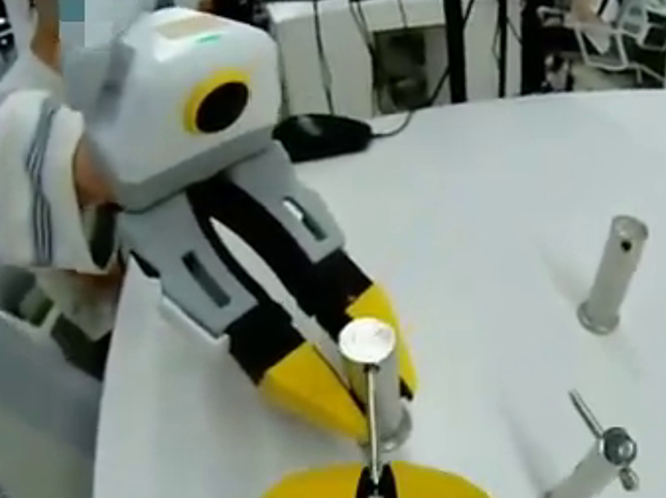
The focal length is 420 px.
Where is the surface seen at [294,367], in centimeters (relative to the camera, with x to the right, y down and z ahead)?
(-1.4, 4.2, 14.6)

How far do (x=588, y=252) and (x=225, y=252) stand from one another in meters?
0.23

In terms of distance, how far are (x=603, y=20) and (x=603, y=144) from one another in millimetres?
1935

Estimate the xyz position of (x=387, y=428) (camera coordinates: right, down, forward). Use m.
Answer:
(0.022, 0.074, 0.161)

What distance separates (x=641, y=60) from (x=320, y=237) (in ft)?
12.22

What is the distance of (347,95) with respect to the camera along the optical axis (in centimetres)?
189.5

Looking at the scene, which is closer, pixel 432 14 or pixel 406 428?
pixel 406 428

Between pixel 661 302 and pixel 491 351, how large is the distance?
0.12 metres

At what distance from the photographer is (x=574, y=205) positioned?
0.929ft

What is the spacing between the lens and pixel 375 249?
0.914ft

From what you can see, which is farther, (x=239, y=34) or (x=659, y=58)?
(x=659, y=58)

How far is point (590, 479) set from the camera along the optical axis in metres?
0.10

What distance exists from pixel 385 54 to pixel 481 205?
211.6 centimetres

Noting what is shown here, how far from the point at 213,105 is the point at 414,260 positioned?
170mm

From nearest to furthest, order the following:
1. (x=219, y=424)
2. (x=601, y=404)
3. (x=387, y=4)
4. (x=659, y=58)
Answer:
1. (x=601, y=404)
2. (x=219, y=424)
3. (x=387, y=4)
4. (x=659, y=58)

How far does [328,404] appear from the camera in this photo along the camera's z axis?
0.14m

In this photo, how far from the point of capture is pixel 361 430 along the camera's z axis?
0.15 metres

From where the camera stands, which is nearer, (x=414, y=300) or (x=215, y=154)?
(x=215, y=154)

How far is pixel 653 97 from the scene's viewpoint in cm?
46.9

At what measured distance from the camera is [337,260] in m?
0.18

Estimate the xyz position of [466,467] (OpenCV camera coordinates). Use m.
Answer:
(0.056, 0.093, 0.154)

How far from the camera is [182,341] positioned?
0.788 feet

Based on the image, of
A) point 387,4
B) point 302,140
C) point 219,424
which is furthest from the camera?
point 387,4
